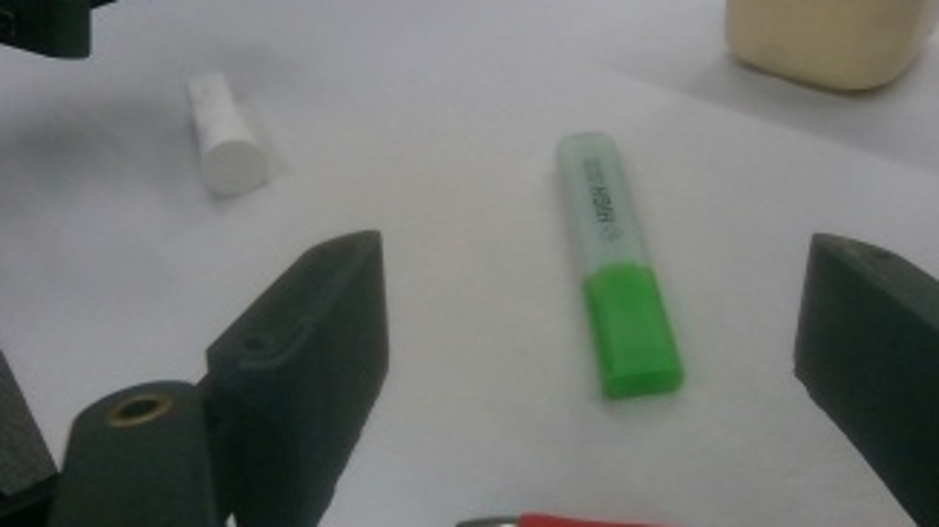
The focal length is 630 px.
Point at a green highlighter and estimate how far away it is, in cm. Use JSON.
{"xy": [632, 329], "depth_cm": 18.5}
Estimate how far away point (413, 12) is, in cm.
40.1
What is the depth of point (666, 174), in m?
0.259
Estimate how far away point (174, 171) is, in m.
0.296
